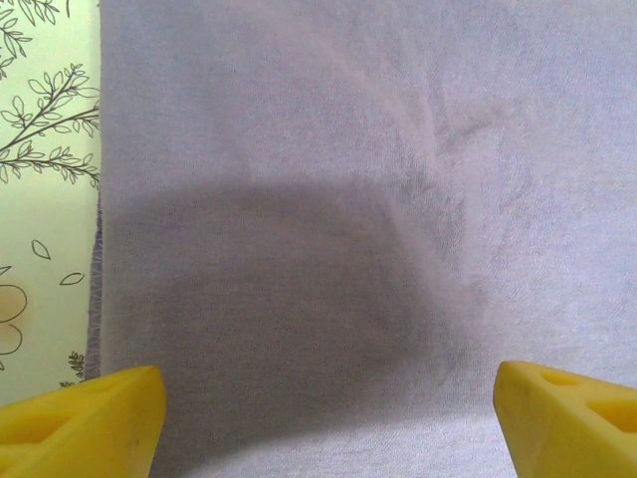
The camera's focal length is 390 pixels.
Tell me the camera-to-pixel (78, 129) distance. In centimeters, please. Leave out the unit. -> 11.5
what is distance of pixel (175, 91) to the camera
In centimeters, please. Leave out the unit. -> 12.1
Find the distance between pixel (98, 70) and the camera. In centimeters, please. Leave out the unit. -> 11.7
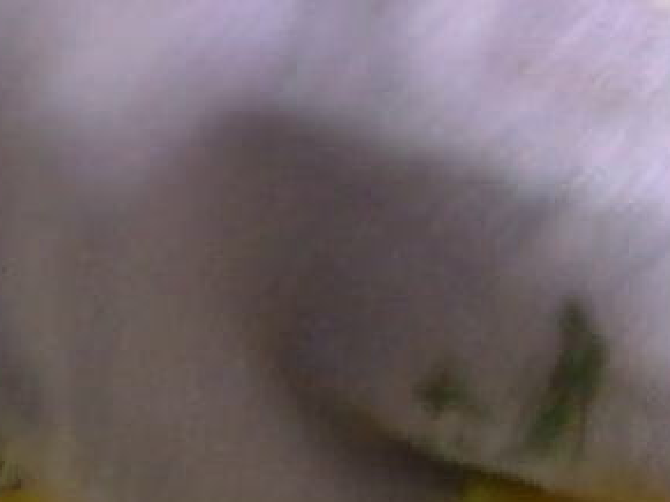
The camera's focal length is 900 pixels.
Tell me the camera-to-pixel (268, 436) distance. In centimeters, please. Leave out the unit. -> 8.7
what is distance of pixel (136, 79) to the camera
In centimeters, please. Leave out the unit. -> 8.1
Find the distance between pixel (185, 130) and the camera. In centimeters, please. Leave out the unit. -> 8.3
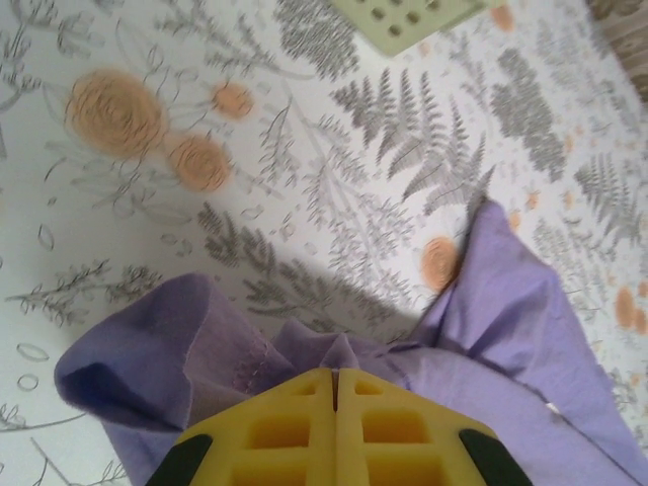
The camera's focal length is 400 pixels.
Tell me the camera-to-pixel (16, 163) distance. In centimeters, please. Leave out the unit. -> 15.4
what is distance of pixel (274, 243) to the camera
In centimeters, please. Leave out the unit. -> 21.1
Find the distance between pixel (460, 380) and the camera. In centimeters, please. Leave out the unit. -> 24.3
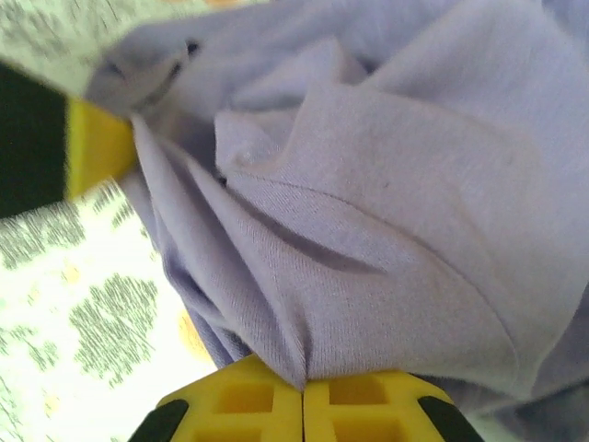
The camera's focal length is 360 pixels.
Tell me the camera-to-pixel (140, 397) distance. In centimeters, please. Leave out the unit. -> 19.2
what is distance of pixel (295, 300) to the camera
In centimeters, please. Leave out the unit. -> 7.9
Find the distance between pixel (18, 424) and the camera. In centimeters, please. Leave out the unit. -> 19.9
